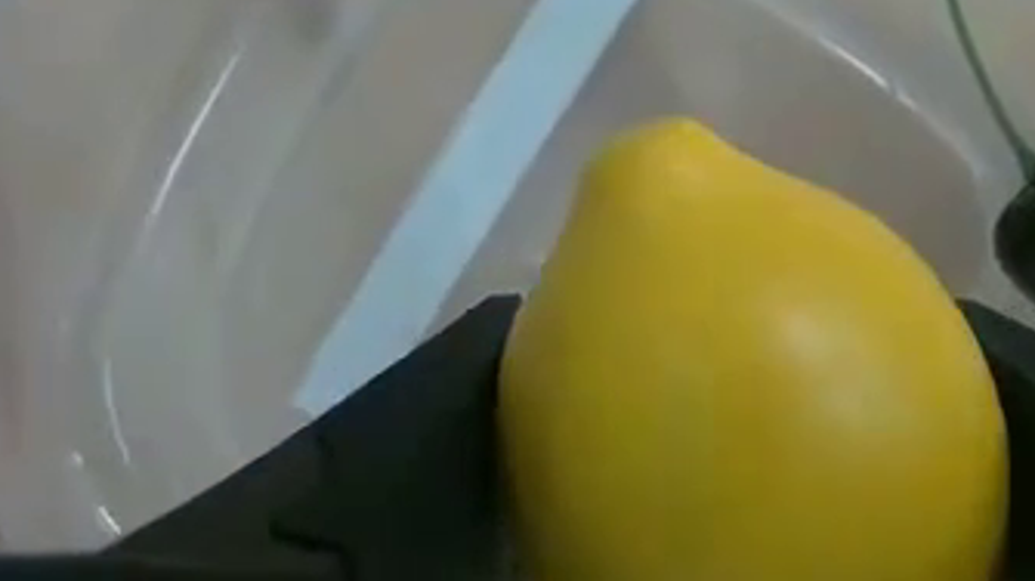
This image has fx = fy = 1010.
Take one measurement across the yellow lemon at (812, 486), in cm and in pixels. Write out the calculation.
Physical size ≈ 4.3 cm
Edge pixels: (511, 336), (992, 576)
Size in the image = sqrt((992 - 511)^2 + (576 - 336)^2) = 538 px
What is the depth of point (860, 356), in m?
0.074
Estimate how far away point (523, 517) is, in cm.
8.2
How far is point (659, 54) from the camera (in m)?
0.148
